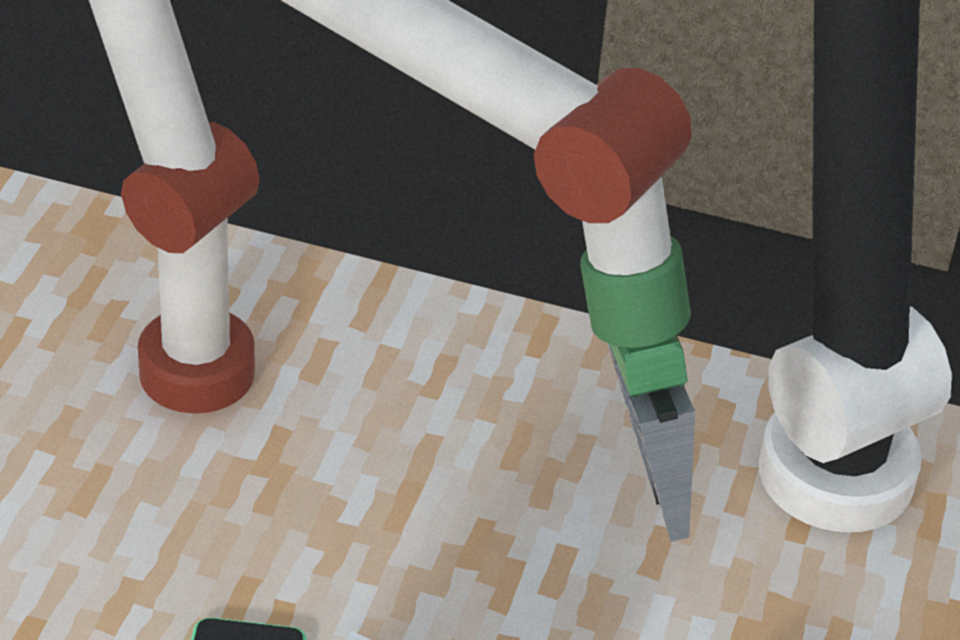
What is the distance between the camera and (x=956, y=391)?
2.937m

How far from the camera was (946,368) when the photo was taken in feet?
4.798

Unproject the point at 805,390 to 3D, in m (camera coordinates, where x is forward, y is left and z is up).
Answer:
(1.458, -0.213, -0.046)

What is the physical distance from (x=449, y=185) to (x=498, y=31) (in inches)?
76.32

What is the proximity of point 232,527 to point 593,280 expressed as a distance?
354mm

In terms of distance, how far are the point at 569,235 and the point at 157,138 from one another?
173.7cm

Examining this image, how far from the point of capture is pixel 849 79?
52.64 inches

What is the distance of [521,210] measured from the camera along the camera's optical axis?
3153 mm

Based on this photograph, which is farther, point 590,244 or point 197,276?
point 197,276

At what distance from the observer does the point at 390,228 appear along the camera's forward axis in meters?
3.107

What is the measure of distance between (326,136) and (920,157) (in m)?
0.854

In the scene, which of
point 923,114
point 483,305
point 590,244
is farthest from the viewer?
point 923,114

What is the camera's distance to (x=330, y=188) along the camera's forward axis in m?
3.163

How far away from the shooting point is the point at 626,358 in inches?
49.99

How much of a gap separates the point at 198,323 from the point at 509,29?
6.647ft

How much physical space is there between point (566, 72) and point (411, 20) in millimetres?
92

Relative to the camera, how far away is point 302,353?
160.2cm

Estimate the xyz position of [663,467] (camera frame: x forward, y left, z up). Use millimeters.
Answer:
(1304, -107, -86)

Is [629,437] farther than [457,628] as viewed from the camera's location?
Yes

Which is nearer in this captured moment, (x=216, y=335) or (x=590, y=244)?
(x=590, y=244)

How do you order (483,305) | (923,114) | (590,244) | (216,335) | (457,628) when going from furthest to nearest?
(923,114)
(483,305)
(216,335)
(457,628)
(590,244)

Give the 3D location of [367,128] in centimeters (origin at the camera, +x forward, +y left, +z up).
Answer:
(326.8, 16.5, 28.0)

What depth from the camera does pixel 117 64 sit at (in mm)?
1394
